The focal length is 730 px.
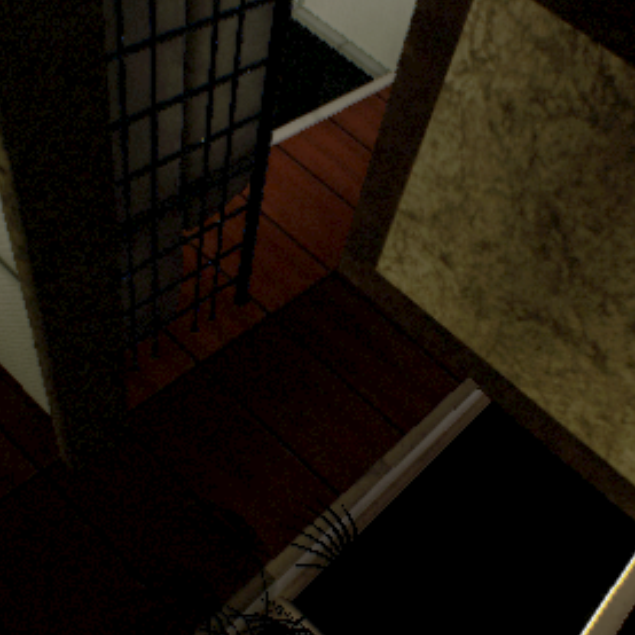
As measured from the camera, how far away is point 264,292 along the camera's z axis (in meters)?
4.11

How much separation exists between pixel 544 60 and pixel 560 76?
0.09 metres

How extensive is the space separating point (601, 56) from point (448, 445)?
2.08m

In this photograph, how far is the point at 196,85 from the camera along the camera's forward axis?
2829mm

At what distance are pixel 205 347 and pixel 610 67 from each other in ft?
7.39

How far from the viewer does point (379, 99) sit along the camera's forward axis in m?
5.40

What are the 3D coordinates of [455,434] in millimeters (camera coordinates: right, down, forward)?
(762, 655, 3935)

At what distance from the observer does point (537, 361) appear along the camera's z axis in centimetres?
355

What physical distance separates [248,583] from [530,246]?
6.29ft

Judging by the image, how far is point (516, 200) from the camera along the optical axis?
3.18 metres

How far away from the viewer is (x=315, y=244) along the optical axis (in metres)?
4.41

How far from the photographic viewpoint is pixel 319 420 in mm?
3657

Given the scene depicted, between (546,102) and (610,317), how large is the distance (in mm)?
946

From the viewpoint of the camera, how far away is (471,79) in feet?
10.0

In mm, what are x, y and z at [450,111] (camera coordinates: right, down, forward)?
(579, -864, 3209)

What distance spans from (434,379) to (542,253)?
102 cm

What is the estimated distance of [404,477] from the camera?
3.72 m

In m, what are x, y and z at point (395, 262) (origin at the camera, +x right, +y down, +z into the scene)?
(0.43, -0.27, 3.93)
